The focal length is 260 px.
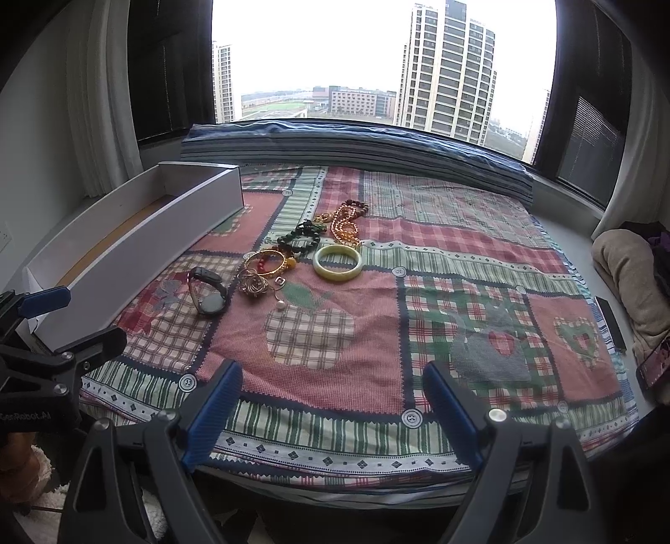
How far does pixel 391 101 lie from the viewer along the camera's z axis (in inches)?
26.65

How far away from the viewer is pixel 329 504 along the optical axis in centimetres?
19.0

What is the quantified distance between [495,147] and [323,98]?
2.104 ft

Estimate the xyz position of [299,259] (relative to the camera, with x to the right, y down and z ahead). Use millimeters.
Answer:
(-52, -48, 415)

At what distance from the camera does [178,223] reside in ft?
1.26

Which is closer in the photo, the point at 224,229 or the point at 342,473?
the point at 342,473

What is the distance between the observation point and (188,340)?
0.29 m

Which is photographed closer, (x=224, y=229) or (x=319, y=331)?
(x=319, y=331)

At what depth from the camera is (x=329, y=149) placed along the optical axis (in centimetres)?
67.6

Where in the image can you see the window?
[376, 63]

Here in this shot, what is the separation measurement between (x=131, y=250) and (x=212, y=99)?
30.56 inches

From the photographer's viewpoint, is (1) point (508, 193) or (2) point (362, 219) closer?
(2) point (362, 219)

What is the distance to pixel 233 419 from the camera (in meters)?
0.23

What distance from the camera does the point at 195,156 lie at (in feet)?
2.32

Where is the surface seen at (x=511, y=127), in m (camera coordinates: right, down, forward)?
(0.664, -0.593, 0.624)

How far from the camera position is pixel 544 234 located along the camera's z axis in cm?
54.2

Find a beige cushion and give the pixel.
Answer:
[628, 271]

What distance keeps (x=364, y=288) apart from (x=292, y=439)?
0.755ft

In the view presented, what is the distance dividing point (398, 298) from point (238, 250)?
0.28 meters
